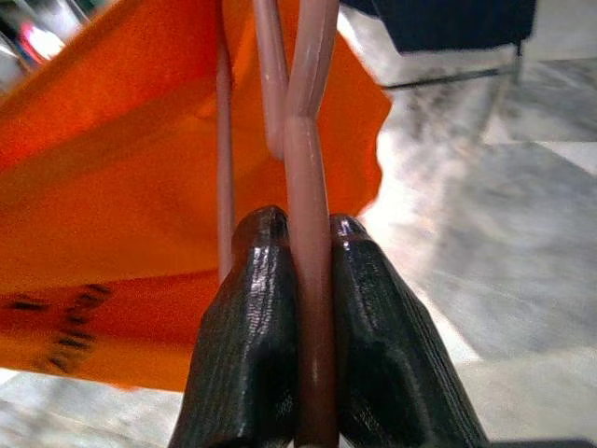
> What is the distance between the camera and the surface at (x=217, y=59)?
approx. 6.3 in
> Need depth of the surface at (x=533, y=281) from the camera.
approx. 29.4 in
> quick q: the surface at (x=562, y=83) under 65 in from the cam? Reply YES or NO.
YES
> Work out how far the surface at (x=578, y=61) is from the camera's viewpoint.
approx. 38.5 in
